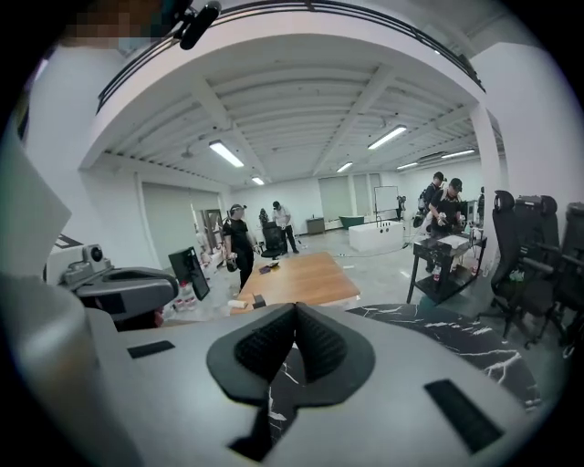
- Could you tell me how far apart the spot at pixel 397,142 and the spot at pixel 185,308 really are?
Options: 11.7 feet | 21.8 feet
- 21.8 feet
- Which of the spot at pixel 398,120 and the spot at pixel 295,212 is at the front, depth-wise?
Options: the spot at pixel 295,212 | the spot at pixel 398,120
- the spot at pixel 398,120
- I want to know how far the spot at pixel 384,163 is from the camera.
Options: 8.7 feet | 16.2 feet | 30.1 feet | 4.7 feet
- 16.2 feet
- The spot at pixel 384,163 and the spot at pixel 258,179: distance?
Options: 17.2 feet | 9.1 feet
- 17.2 feet
- Depth reading at the spot at pixel 349,295?
Options: 3.4 feet | 1.7 feet
- 3.4 feet
- Estimate how far from the lens the spot at pixel 258,179 is.
Options: 31.5 feet | 14.8 feet | 7.0 feet
- 14.8 feet
